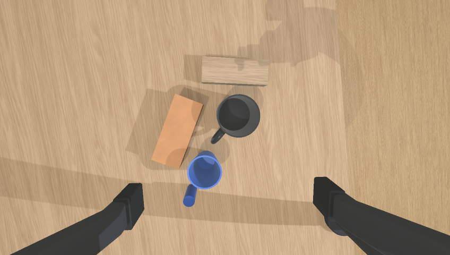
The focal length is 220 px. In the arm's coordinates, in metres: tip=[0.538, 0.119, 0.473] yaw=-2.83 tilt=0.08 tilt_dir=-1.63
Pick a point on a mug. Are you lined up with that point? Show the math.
Mug: pixel (236, 117)
Spot straight below the gripper: (215, 125)
Gap right in the picture ~ 0.048 m
Gap up in the picture ~ 0.018 m
Picture right, in the arm's axes = (cos(yaw), sin(yaw)) = (cos(-2.83), sin(-2.83)) = (-0.952, -0.307)
Picture up, in the arm's axes = (-sin(yaw), cos(yaw)) = (0.307, -0.952)
Move = gap right * picture right + gap up * picture up = 0.048 * (-0.952, -0.307) + 0.018 * (0.307, -0.952) = (-0.040, -0.032) m
Target = tip + move = (0.538, 0.119) + (-0.040, -0.032) = (0.498, 0.087) m
Distance to move = sqrt((-0.040)**2 + (-0.032)**2) = 0.051 m
Lined up (within 0.02 m)? 0.051 >= 0.02, so no
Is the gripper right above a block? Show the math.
Block: pixel (177, 132)
Spot straight below the gripper: (215, 125)
Gap right in the picture ~ -0.079 m
Gap up in the picture ~ -0.006 m
Picture right, in the arm's axes = (cos(yaw), sin(yaw)) = (cos(-2.83), sin(-2.83)) = (-0.952, -0.307)
Picture up, in the arm's axes = (-sin(yaw), cos(yaw)) = (0.307, -0.952)
Move = gap right * picture right + gap up * picture up = -0.079 * (-0.952, -0.307) + (-0.006) * (0.307, -0.952) = (0.073, 0.030) m
Target = tip + move = (0.538, 0.119) + (0.073, 0.030) = (0.611, 0.149) m
Distance to move = sqrt(0.073**2 + 0.030**2) = 0.079 m
Lined up (within 0.02 m)? 0.079 >= 0.02, so no
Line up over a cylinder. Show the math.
Cylinder: pixel (190, 196)
Spot straight below the gripper: (215, 125)
Gap right in the picture ~ -0.056 m
Gap up in the picture ~ -0.136 m
Picture right, in the arm's axes = (cos(yaw), sin(yaw)) = (cos(-2.83), sin(-2.83)) = (-0.952, -0.307)
Picture up, in the arm's axes = (-sin(yaw), cos(yaw)) = (0.307, -0.952)
Move = gap right * picture right + gap up * picture up = -0.056 * (-0.952, -0.307) + (-0.136) * (0.307, -0.952) = (0.012, 0.147) m
Target = tip + move = (0.538, 0.119) + (0.012, 0.147) = (0.550, 0.266) m
Distance to move = sqrt(0.012**2 + 0.147**2) = 0.147 m
Lined up to begin with (within 0.02 m)? 0.147 >= 0.02, so no
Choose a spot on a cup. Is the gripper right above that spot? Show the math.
Cup: pixel (204, 170)
Spot straight below the gripper: (215, 125)
Gap right in the picture ~ -0.028 m
Gap up in the picture ~ -0.100 m
Picture right, in the arm's axes = (cos(yaw), sin(yaw)) = (cos(-2.83), sin(-2.83)) = (-0.952, -0.307)
Picture up, in the arm's axes = (-sin(yaw), cos(yaw)) = (0.307, -0.952)
Move = gap right * picture right + gap up * picture up = -0.028 * (-0.952, -0.307) + (-0.100) * (0.307, -0.952) = (-0.004, 0.104) m
Target = tip + move = (0.538, 0.119) + (-0.004, 0.104) = (0.534, 0.223) m
Distance to move = sqrt((-0.004)**2 + 0.104**2) = 0.104 m
Lined up (within 0.02 m)? 0.104 >= 0.02, so no
